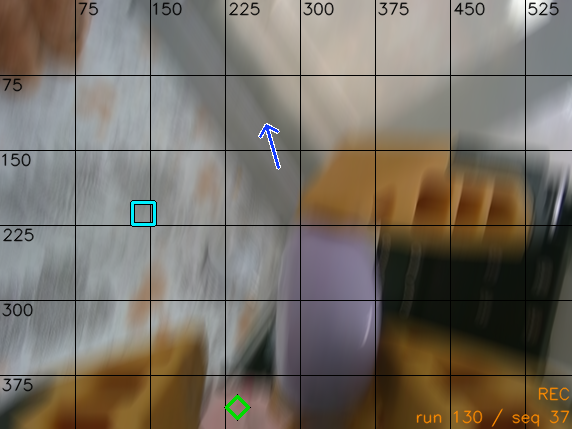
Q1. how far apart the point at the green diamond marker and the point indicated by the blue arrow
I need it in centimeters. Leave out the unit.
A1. 63.4

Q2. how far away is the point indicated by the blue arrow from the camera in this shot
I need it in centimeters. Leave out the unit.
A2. 85.4

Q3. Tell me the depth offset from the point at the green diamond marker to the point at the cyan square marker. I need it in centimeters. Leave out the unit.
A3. 9.8

